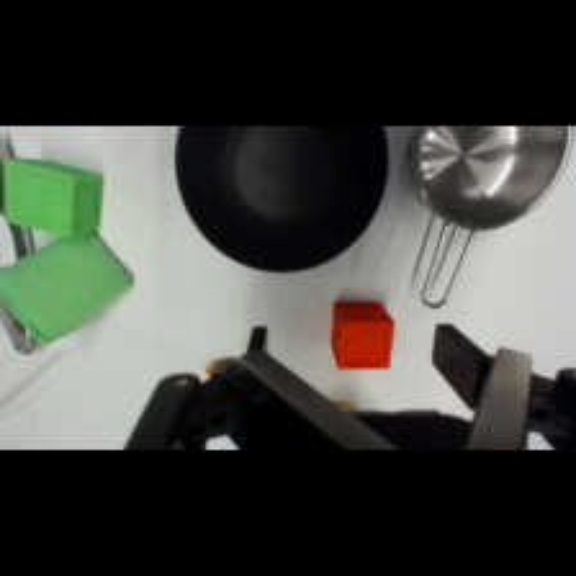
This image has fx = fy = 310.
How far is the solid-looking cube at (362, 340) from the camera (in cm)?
34.2
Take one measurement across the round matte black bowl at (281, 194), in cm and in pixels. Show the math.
Real size ≈ 16.8 cm
Edge pixels: (183, 199), (379, 199)
Apparent size = 379 − 183 = 196 px
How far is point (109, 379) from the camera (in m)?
0.39
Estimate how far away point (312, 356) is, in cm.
38.4
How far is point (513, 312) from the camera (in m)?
0.37
